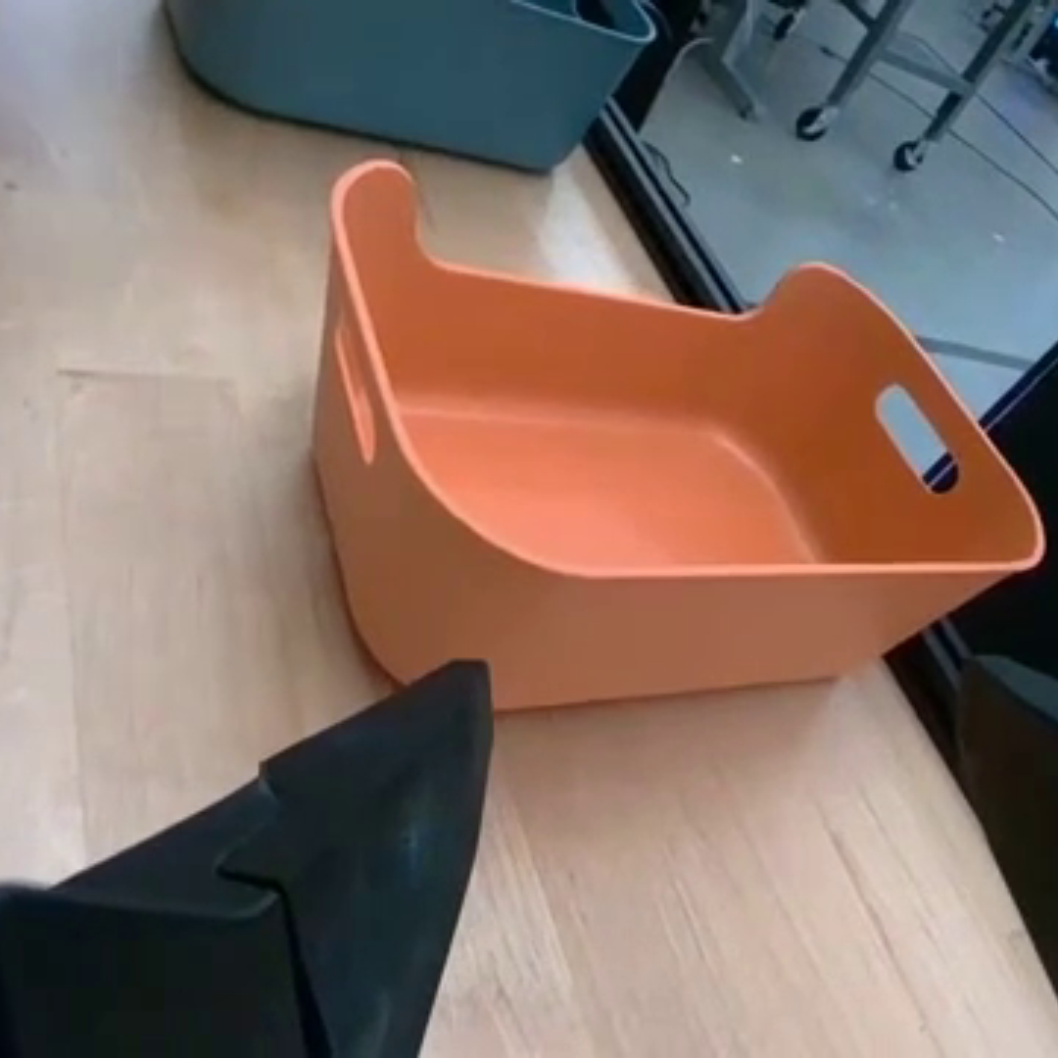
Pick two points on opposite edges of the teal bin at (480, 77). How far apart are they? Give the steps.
Real span ~ 17.3 cm
Edges: (204, 85), (615, 85)
Apparent span = 615 - 204 = 411 px
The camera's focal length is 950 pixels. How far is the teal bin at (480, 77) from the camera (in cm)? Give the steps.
Depth = focal length * real span / apparent span = 950 * 17.3 / 411 = 40.0 cm
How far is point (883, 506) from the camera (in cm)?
33.5
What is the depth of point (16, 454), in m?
0.236
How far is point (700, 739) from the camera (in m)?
0.278
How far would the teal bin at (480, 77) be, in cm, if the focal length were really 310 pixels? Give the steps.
Depth = focal length * real span / apparent span = 310 * 17.3 / 411 = 13.0 cm
